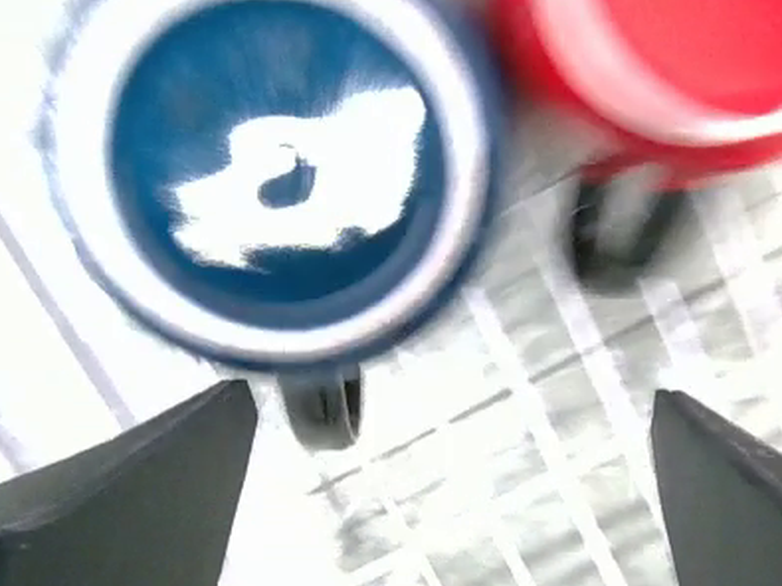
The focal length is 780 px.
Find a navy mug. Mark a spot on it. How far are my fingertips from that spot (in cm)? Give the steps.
Where the fingertips would meet: pixel (451, 404), depth ~ 14.9 cm
Navy mug: pixel (272, 127), depth ~ 12.9 cm
Ahead = object depth - fingertip depth = 12.9 - 14.9 = -2.0 cm
Right of the fingertips ~ -2.9 cm
Down from the fingertips ~ -4.8 cm
Total distance = sqrt(ahead**2 + right**2 + down**2) = sqrt((-2.0)**2 + (-2.9)**2 + (-4.8)**2) = 6.0 cm
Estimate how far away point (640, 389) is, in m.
0.290
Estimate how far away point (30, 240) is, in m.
0.252
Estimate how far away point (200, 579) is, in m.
0.124
